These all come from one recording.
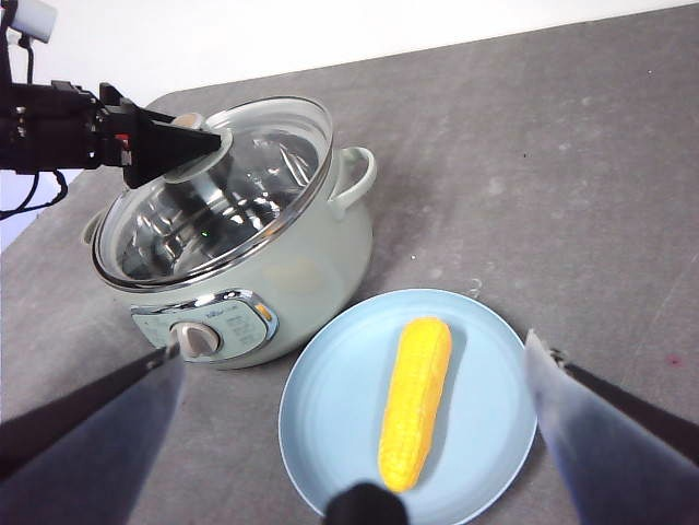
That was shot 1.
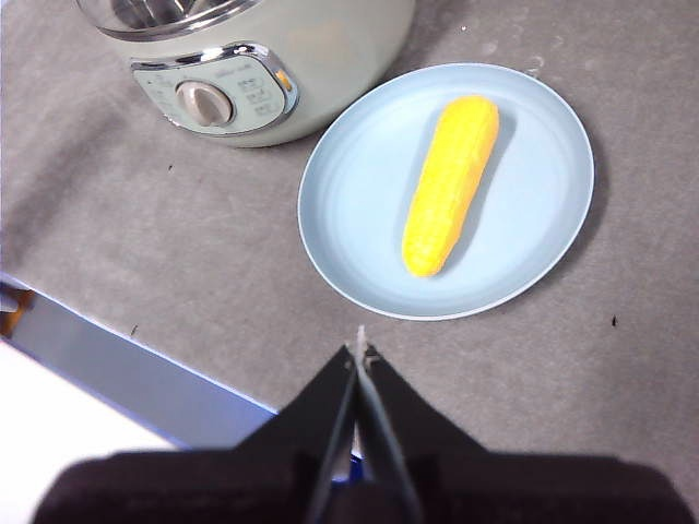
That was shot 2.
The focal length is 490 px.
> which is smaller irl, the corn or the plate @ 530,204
corn
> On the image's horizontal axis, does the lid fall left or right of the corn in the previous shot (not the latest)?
left
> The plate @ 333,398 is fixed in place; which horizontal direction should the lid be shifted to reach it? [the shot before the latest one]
right
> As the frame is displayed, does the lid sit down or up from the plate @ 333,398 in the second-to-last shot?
up
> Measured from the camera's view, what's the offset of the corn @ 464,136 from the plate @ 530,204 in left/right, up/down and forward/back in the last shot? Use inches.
1.8 to the left; 1.7 up; 0.2 back
